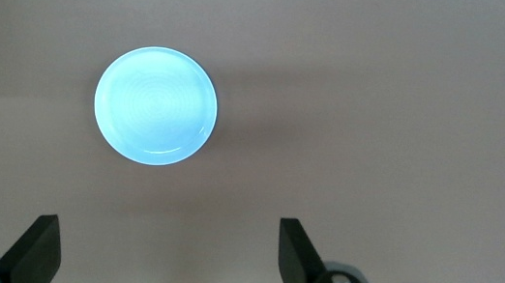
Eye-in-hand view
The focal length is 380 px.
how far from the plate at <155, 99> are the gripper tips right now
427 mm
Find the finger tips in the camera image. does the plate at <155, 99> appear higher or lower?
higher
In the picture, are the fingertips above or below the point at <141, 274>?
above
